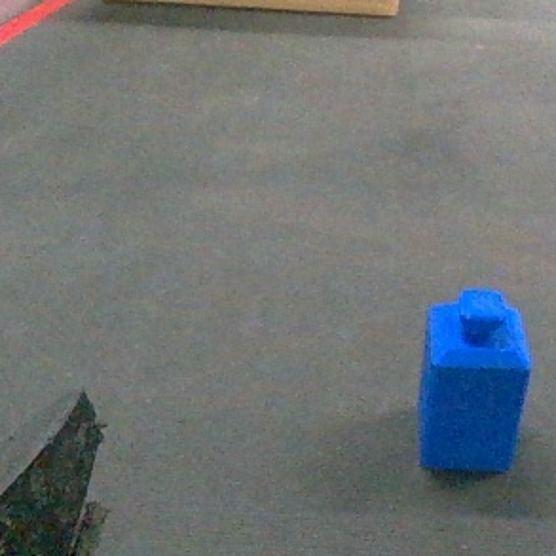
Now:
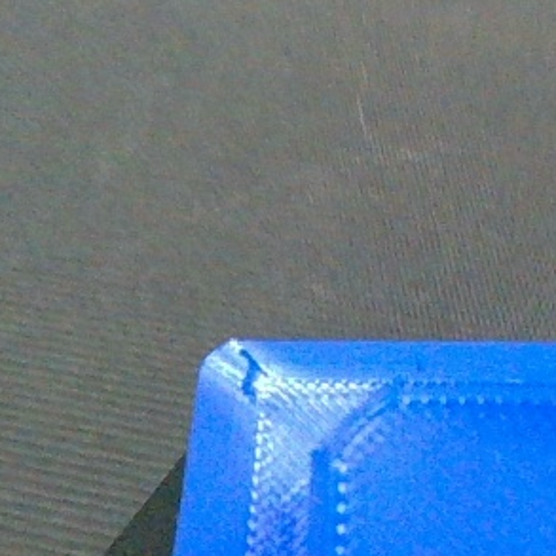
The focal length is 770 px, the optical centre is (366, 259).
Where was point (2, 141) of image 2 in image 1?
[196, 325]
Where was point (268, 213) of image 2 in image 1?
[326, 343]
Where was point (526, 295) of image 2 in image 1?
hidden
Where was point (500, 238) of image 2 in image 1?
hidden
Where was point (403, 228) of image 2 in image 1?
[384, 345]
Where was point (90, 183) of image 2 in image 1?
[244, 338]
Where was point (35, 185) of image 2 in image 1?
[219, 340]
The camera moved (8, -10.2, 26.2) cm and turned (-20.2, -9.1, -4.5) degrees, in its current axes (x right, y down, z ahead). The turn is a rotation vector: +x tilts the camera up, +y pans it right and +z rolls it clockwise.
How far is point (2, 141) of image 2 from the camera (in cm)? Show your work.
In image 1: (196, 325)
Lens distortion: small
Corrected for the turn = (196, 325) rotated by (20.2, 9.1, 4.5) degrees = (325, 41)
Disparity in x = 325 - 2 = 323 px
Pixels from centre = 325 - 366 = -41 px
Depth = (focal length · move right - pixels from centre · move ahead) / disparity = (770 · 8 - (-41) · 26.2) / 323 = (6160 - (-1074.2)) / 323 = 7234.2 / 323 = 22.4 cm
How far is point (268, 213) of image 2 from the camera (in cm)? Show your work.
In image 1: (326, 343)
Lens distortion: small
Corrected for the turn = (326, 343) rotated by (20.2, 9.1, 4.5) degrees = (455, 68)
Disparity in x = 455 - 268 = 187 px
Pixels from centre = 455 - 366 = 89 px
Depth = (focal length · move right - pixels from centre · move ahead) / disparity = (770 · 8 - 89 · 26.2) / 187 = (6160 - 2331.8) / 187 = 3828.2 / 187 = 20.5 cm
